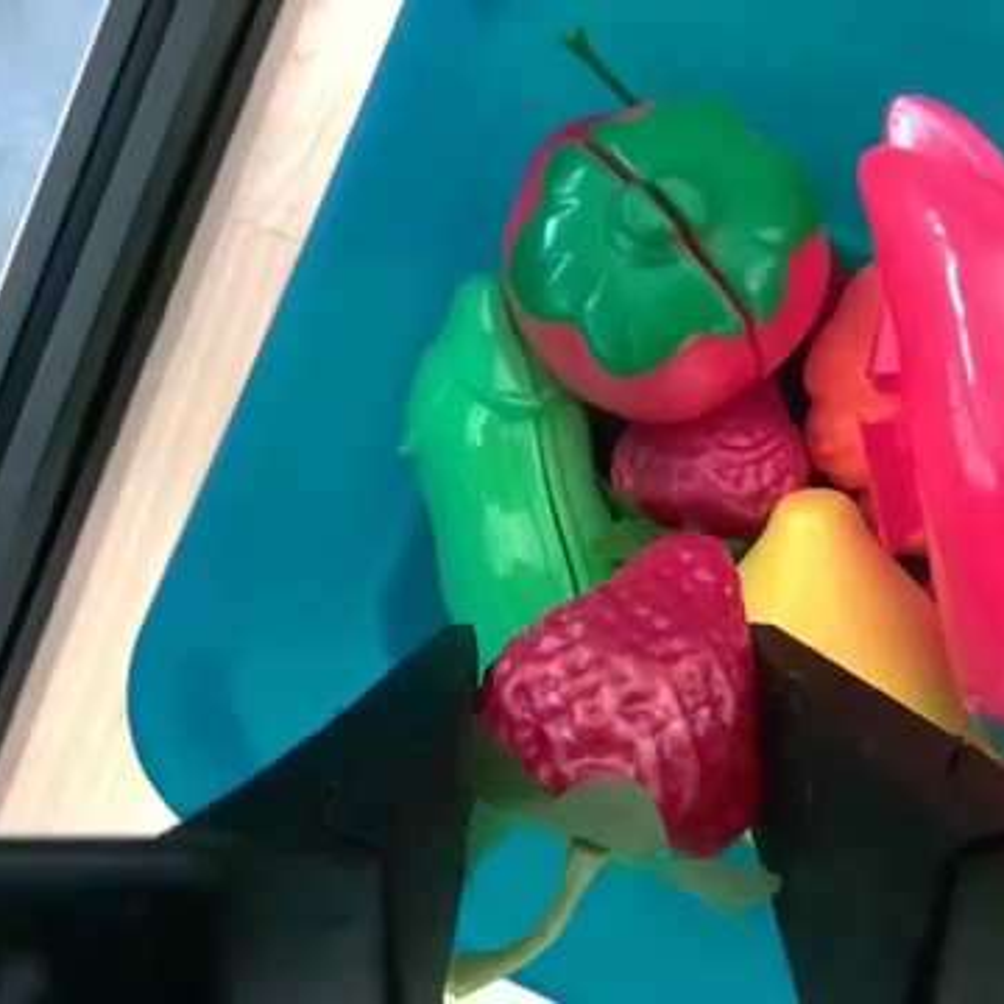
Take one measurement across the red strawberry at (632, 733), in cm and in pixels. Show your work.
True size ≈ 2.5 cm
Edge pixels: (547, 790), (752, 654)
Apparent size = sqrt((752 - 547)^2 + (790 - 654)^2) = 246 px
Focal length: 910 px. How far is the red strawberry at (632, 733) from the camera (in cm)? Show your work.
Depth = focal length * true size / apparent size = 910 * 2.5 / 246 = 9.2 cm
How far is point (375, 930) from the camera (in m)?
0.059
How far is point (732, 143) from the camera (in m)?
0.120
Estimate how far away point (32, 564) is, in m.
0.170
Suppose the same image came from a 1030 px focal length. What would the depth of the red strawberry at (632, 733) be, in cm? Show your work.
Depth = focal length * true size / apparent size = 1030 * 2.5 / 246 = 10.5 cm
